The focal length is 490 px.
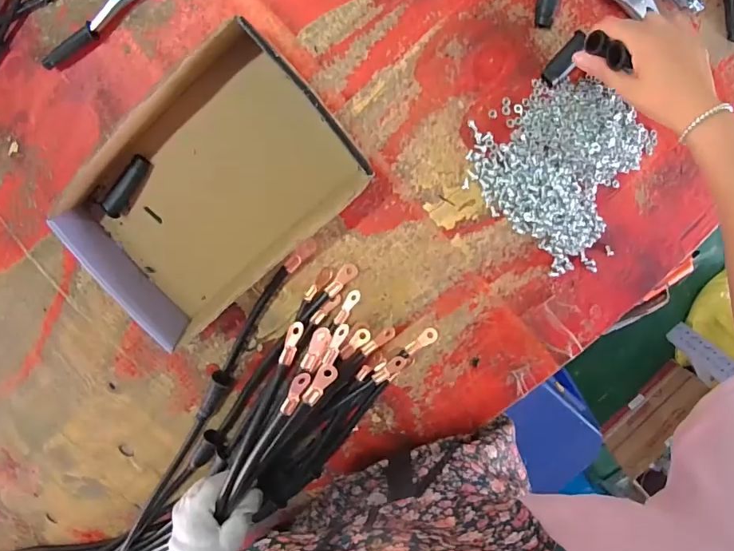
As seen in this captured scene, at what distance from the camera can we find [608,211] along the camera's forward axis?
0.462 meters

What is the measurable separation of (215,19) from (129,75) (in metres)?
0.093

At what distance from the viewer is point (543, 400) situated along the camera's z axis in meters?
0.778

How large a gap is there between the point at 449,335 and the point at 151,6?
1.419ft

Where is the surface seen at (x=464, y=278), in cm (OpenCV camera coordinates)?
(9.6, 0.3, 47.5)

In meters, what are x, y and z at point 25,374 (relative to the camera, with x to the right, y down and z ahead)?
(-0.404, 0.119, 0.466)

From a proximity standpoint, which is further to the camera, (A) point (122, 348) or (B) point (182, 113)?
(A) point (122, 348)

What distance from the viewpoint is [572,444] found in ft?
2.523

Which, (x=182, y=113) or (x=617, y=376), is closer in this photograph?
(x=182, y=113)

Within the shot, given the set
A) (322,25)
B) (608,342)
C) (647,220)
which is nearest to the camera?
(322,25)

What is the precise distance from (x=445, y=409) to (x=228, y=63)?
41.4 centimetres

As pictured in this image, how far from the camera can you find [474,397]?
0.518 meters

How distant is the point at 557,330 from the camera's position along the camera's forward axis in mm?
500

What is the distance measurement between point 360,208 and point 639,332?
128.4cm

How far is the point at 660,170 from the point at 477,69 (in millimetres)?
235

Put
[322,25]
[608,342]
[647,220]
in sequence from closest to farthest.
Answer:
1. [322,25]
2. [647,220]
3. [608,342]

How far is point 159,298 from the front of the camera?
1.438 feet

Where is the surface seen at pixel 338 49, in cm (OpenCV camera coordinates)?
(-2.6, -19.6, 39.4)

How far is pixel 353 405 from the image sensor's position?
1.618 feet

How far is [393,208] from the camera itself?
0.445m

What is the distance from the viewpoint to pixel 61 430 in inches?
19.48

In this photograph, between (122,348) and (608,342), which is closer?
(122,348)

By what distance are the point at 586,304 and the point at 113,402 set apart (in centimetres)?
53.8
